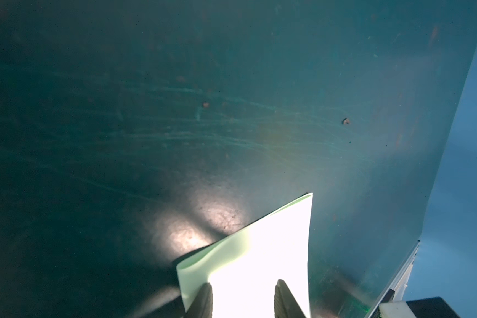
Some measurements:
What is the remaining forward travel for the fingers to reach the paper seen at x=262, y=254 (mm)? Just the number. 21
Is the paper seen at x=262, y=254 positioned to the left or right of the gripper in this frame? right
